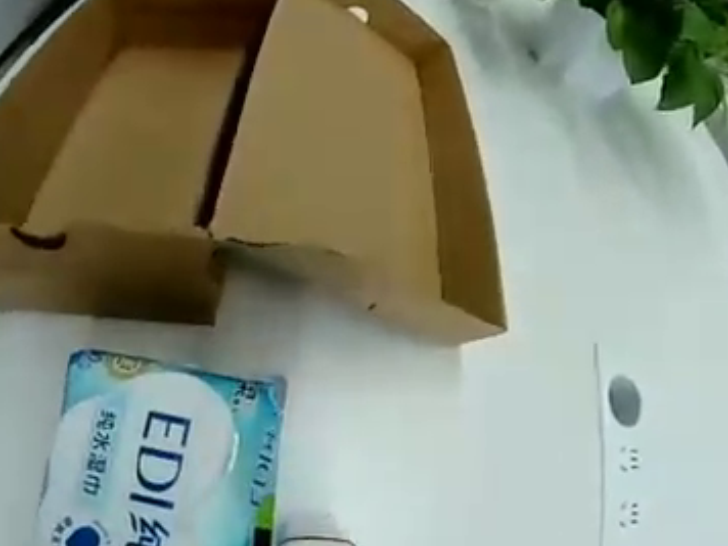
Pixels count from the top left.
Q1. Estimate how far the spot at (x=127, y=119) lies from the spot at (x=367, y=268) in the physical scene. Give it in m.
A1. 0.255

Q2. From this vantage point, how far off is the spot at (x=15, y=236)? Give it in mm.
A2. 139

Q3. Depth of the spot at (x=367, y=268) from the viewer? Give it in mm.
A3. 160

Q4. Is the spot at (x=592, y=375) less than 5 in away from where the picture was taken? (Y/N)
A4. N

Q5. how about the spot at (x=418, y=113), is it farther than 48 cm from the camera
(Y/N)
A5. N

